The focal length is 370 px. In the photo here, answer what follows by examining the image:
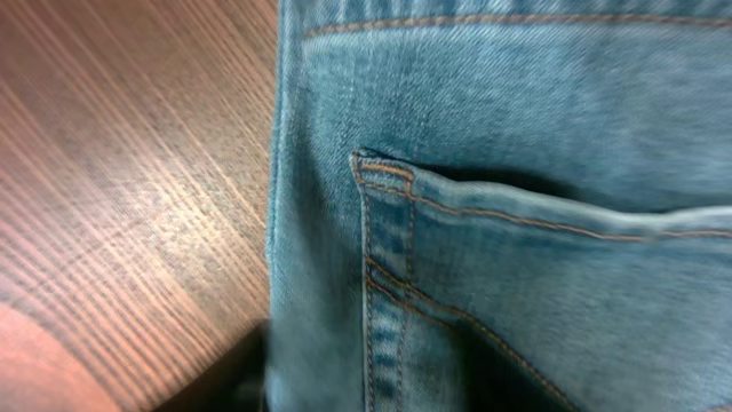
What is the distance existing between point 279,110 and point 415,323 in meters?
0.084

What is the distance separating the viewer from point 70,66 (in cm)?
11.8

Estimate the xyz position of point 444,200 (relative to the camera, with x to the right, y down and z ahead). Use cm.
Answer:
(2.4, -0.2, 11.5)

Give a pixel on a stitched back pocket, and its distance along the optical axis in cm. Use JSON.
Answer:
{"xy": [549, 309], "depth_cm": 12.0}

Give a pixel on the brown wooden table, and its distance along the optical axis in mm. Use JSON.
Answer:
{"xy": [114, 172], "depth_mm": 124}

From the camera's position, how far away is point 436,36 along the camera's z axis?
10.4 centimetres

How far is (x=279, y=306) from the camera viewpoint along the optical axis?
12.8cm

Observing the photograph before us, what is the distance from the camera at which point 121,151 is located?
123 mm

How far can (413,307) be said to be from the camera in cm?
12.7

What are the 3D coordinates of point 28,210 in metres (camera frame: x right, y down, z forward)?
(-0.120, 0.001, 0.130)

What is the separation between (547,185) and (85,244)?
0.157 m

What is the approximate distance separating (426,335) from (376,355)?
1.9 cm

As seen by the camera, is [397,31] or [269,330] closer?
[397,31]

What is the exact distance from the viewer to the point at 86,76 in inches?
4.63

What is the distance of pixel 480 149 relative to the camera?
114mm

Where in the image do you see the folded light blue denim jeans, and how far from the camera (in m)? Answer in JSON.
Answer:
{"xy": [516, 172], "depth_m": 0.116}

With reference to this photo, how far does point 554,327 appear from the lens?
0.398 ft

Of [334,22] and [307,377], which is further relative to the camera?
[307,377]

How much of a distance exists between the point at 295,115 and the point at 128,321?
0.320 feet
